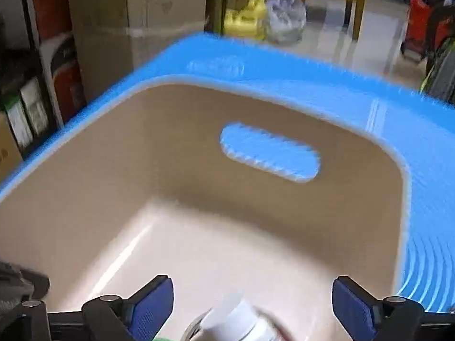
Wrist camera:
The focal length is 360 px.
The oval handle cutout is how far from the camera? About 38.3 centimeters.
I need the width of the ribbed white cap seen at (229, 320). I'd say 3.1 centimeters.
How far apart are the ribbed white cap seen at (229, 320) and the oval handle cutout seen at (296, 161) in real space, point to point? Looks like 22.5 centimeters.
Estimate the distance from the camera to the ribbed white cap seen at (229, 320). Estimated at 19.6 centimeters.
